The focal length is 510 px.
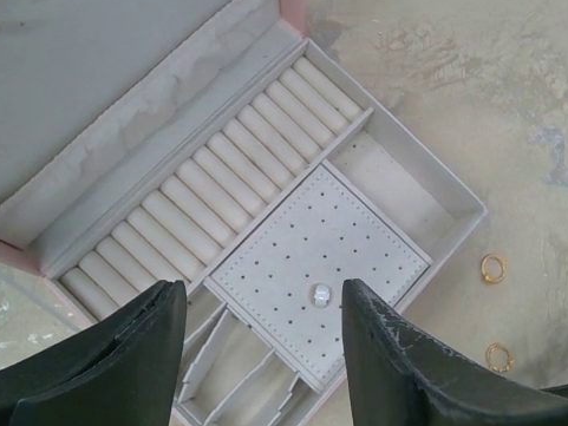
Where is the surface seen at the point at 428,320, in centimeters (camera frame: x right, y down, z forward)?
(11.3, 8.4, 39.7)

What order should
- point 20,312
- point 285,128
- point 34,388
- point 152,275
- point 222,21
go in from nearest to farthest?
point 34,388, point 222,21, point 152,275, point 285,128, point 20,312

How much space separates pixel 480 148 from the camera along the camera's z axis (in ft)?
1.40

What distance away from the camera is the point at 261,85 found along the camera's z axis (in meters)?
0.34

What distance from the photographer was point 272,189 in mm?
331

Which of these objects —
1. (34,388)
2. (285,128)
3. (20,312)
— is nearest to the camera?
(34,388)

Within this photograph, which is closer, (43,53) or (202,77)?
(43,53)

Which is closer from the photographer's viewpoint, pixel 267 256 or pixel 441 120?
pixel 267 256

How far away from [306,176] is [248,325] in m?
0.10

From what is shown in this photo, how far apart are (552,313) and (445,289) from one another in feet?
0.30

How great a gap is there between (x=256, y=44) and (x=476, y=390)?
299mm

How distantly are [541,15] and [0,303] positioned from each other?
51.2 cm

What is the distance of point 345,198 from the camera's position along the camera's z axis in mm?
328

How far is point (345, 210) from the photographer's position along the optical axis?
12.88 inches

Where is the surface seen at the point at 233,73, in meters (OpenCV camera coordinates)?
(-0.033, -0.090, 0.327)

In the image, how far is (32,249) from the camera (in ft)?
0.97

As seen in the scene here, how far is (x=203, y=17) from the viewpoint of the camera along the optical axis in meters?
0.28

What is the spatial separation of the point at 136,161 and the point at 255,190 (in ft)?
0.25

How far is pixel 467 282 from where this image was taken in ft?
1.33

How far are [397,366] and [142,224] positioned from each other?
0.26m

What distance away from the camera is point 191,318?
31.2cm

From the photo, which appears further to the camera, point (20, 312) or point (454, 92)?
point (454, 92)

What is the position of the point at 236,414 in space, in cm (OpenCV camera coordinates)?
(-2.9, 12.2, 30.9)
